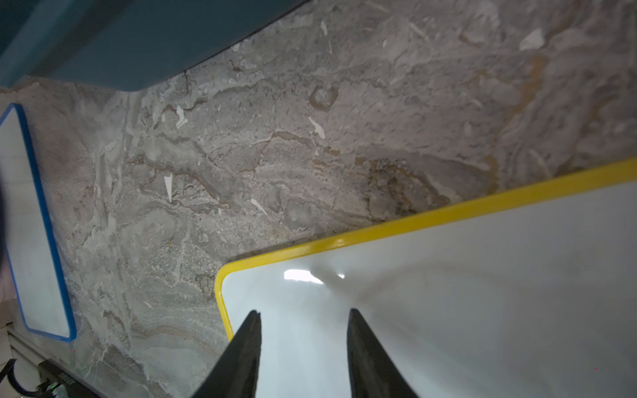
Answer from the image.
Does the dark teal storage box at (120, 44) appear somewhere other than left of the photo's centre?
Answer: No.
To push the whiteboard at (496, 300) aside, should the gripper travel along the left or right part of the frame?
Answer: Right.
